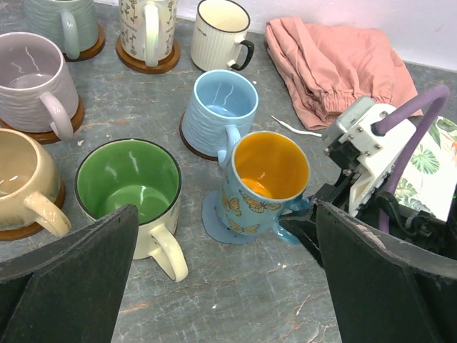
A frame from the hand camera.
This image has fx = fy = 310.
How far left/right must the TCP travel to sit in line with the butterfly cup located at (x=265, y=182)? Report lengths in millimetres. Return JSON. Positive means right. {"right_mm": 51}
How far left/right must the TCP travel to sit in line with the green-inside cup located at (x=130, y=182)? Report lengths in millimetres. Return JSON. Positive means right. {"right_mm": -124}
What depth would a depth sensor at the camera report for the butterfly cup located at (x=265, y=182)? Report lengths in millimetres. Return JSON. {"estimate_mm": 410}
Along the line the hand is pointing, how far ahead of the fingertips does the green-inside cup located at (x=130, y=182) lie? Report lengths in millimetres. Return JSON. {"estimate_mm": 161}
